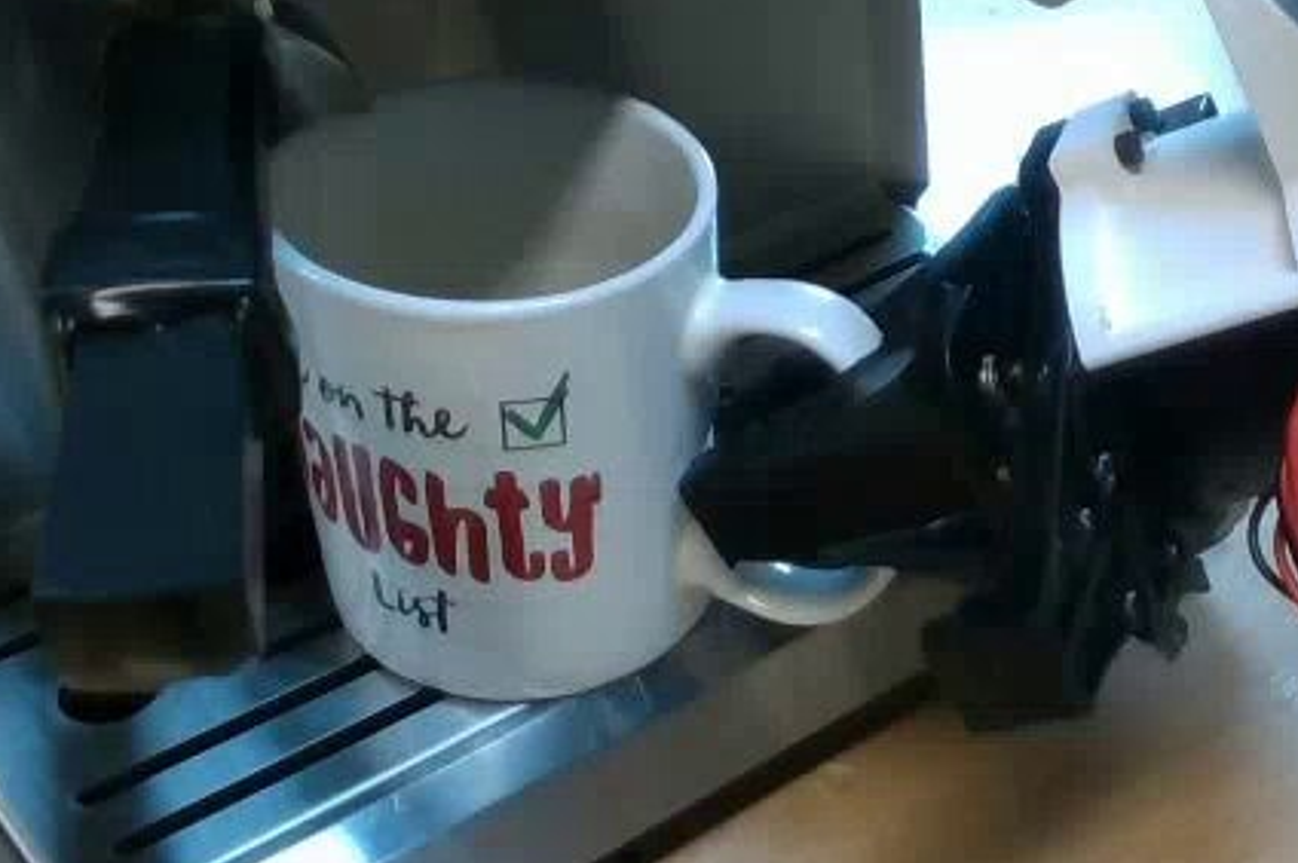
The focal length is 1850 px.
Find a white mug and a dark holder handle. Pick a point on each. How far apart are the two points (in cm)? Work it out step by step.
White mug: at (500, 402), depth ~ 31.4 cm
Dark holder handle: at (145, 402), depth ~ 20.7 cm
Offset across the image ~ 2.0 cm
Depth offset = 31.4 - 20.7 = 10.7 cm
Total distance = sqrt(offset across the image**2 + depth offset**2) = sqrt(2.0**2 + 10.7**2) = 10.9 cm
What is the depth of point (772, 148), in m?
0.487
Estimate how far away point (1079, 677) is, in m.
0.263
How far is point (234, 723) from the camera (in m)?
0.360
